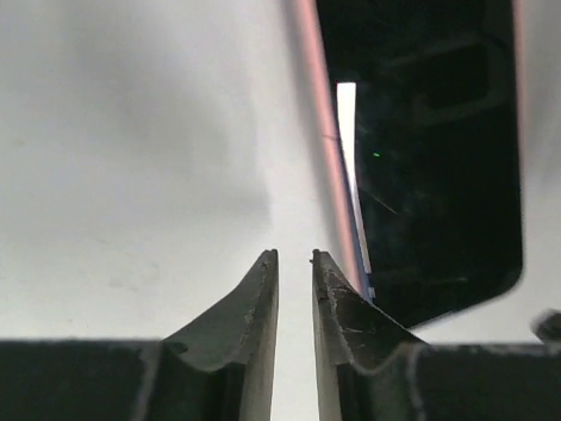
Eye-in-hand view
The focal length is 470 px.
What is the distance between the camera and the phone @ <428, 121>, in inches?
6.6

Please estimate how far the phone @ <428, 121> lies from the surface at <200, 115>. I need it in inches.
3.2

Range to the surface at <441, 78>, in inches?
6.4

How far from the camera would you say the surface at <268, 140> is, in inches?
6.3

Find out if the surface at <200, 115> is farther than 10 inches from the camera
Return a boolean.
False

